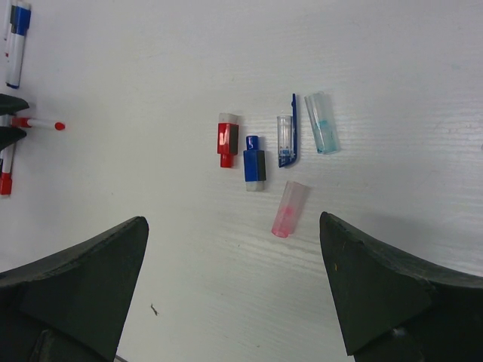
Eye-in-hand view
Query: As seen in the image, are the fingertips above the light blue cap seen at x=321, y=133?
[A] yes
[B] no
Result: B
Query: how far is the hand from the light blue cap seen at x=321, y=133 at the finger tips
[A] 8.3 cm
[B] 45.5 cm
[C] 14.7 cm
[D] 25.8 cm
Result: A
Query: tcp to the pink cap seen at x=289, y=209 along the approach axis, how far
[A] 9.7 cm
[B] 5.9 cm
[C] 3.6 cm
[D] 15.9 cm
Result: C
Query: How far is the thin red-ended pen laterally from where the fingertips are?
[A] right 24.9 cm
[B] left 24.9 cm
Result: B
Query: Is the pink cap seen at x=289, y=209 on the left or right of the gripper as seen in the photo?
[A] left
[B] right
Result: B
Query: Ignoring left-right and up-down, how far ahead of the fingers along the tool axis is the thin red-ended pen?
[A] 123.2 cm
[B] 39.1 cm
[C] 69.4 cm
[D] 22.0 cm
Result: D
